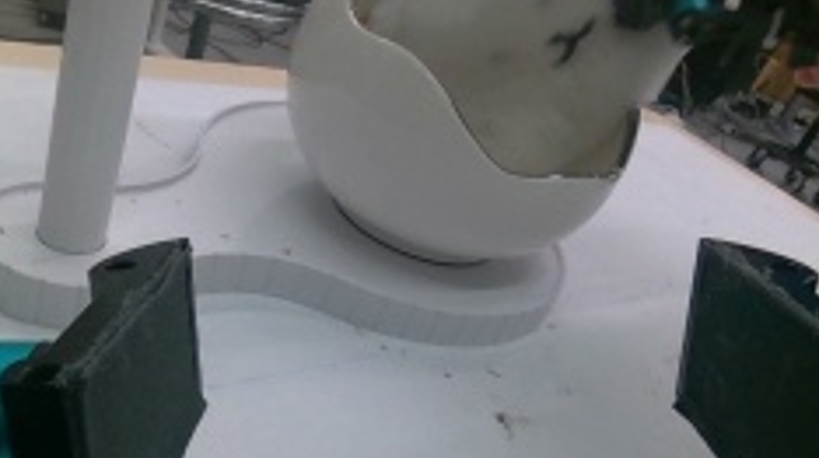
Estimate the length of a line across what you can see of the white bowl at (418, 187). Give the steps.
True size ≈ 12.0 cm
Edges: (302, 24), (571, 225)
Size in the image = √((571 − 302)² + (225 − 24)²) = 336 px
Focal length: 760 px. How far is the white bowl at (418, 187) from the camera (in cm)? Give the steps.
Depth = focal length × true size ÷ size in the image = 760 × 12.0 ÷ 336 = 27.1 cm
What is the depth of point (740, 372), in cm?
9.5
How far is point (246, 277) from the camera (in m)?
0.261
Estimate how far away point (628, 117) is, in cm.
29.2
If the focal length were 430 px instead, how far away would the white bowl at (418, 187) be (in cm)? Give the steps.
Depth = focal length × true size ÷ size in the image = 430 × 12.0 ÷ 336 = 15.4 cm
